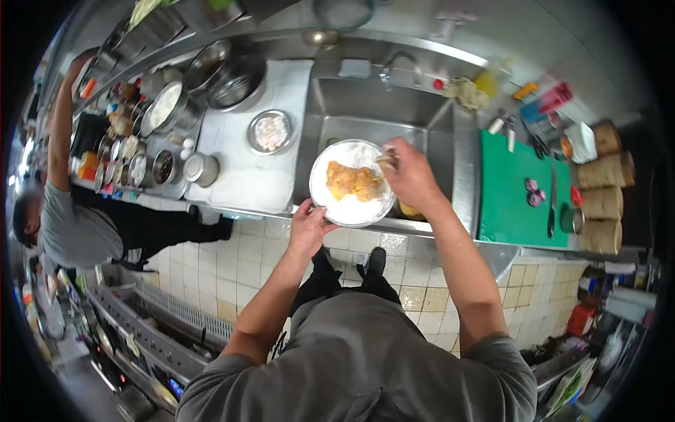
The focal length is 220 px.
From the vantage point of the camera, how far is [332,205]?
1.676 feet

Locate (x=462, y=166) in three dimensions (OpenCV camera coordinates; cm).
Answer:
(41.6, -14.7, 63.4)

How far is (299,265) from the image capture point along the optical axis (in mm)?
449

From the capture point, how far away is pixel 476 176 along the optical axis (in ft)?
2.069

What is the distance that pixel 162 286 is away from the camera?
1.861 meters

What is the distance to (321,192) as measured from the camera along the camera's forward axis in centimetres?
50.4

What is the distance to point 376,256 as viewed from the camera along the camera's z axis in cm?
150.2

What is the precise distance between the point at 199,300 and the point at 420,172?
7.780ft

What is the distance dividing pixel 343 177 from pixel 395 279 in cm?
126.6

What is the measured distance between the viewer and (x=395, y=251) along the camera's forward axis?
154.7cm

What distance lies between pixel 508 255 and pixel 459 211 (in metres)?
0.716

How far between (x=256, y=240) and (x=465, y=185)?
1.516 metres

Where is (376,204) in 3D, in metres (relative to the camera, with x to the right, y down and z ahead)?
(0.089, -0.012, 0.515)

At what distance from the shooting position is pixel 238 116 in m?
0.678

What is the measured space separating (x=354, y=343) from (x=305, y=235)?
0.816 ft

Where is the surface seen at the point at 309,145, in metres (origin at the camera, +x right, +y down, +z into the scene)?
(-0.142, -0.307, 0.999)

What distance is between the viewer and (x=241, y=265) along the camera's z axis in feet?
5.390
